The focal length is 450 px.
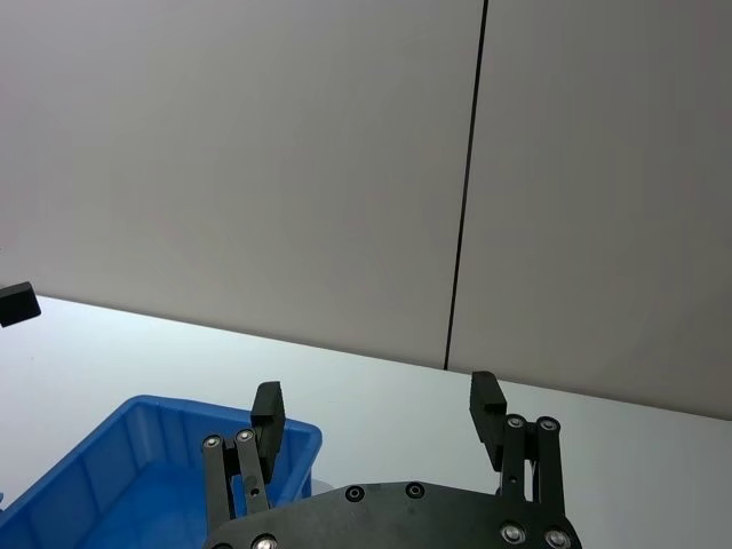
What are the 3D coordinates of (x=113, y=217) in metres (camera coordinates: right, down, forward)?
(-0.361, -0.082, 0.646)

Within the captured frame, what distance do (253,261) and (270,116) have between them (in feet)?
0.626

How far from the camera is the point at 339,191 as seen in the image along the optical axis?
0.533m

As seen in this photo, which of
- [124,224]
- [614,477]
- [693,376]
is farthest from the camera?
[124,224]

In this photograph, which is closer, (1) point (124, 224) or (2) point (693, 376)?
(2) point (693, 376)

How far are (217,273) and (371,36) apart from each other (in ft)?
1.206

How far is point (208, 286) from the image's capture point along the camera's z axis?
2.120ft

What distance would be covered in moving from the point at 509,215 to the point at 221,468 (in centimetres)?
42.3

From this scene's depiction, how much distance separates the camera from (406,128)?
483mm

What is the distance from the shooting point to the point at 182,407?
15.31 inches

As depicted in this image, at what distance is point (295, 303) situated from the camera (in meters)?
0.610

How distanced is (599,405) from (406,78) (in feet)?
1.375

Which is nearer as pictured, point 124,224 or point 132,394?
point 132,394

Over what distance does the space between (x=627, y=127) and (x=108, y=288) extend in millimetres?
726

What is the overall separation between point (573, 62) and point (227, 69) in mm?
371

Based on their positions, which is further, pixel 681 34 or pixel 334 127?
pixel 334 127

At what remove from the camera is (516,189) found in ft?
1.545

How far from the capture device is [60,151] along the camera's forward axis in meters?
0.631

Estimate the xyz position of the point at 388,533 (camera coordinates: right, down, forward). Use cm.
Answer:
(0.5, 5.4, 9.3)

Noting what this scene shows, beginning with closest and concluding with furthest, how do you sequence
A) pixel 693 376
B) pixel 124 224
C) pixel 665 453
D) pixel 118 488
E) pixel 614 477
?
pixel 118 488 → pixel 614 477 → pixel 665 453 → pixel 693 376 → pixel 124 224

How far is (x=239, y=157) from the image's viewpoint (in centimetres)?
55.6

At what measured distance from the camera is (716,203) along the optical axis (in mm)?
419

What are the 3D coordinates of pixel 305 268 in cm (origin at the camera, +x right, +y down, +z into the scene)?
(-7.5, -0.9, 58.5)
